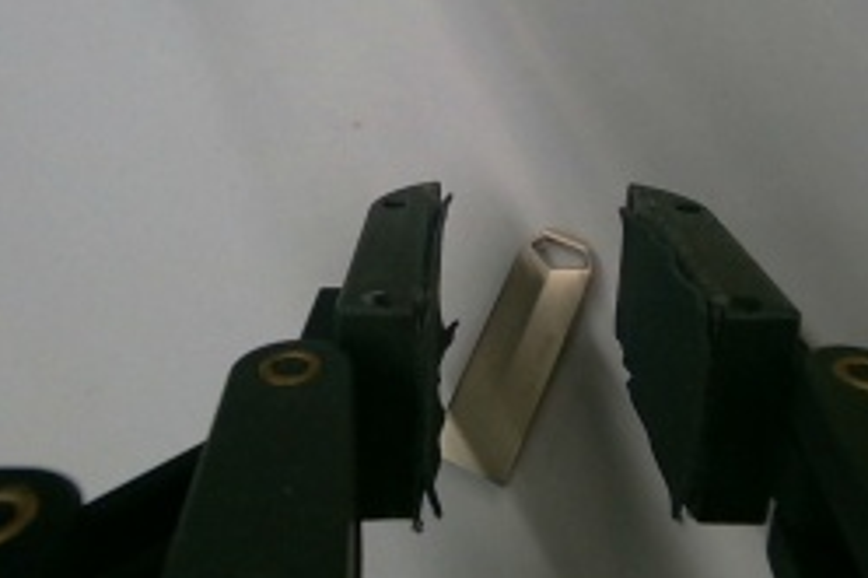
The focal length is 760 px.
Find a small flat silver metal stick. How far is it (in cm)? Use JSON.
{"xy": [519, 355], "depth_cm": 11.4}
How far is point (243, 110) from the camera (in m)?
0.140
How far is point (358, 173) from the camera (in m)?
0.133
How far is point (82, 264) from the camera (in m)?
0.131
